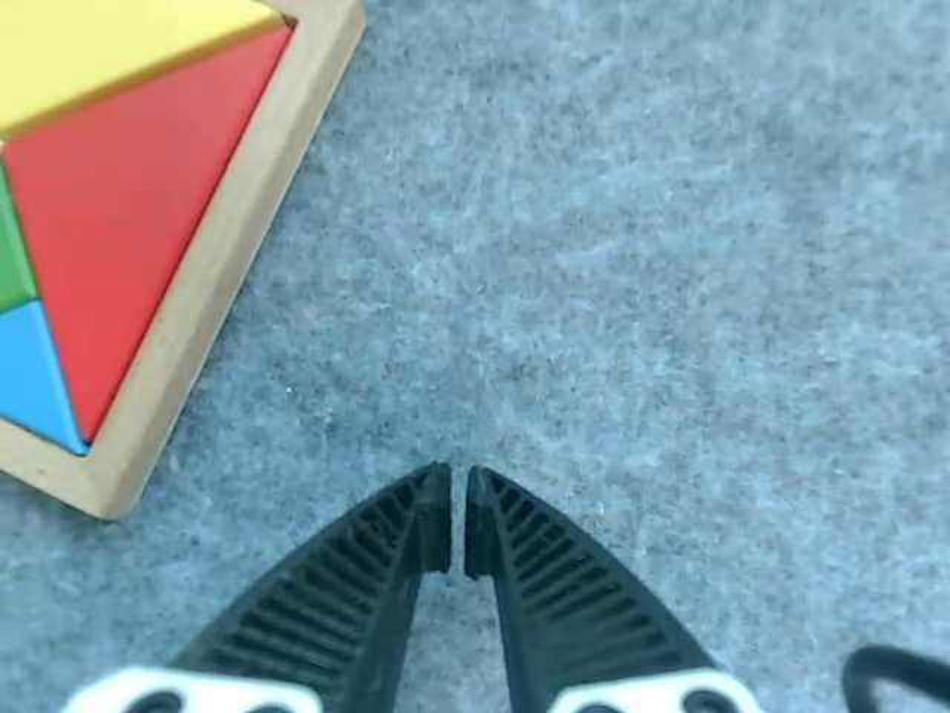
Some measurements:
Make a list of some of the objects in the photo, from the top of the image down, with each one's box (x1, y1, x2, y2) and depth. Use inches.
1. yellow block: [0, 0, 282, 140], 5.7 in
2. wooden puzzle tray: [0, 0, 365, 518], 5.3 in
3. red triangle block: [4, 28, 289, 441], 5.5 in
4. green block: [0, 163, 39, 313], 5.5 in
5. blue block: [0, 302, 88, 455], 5.3 in

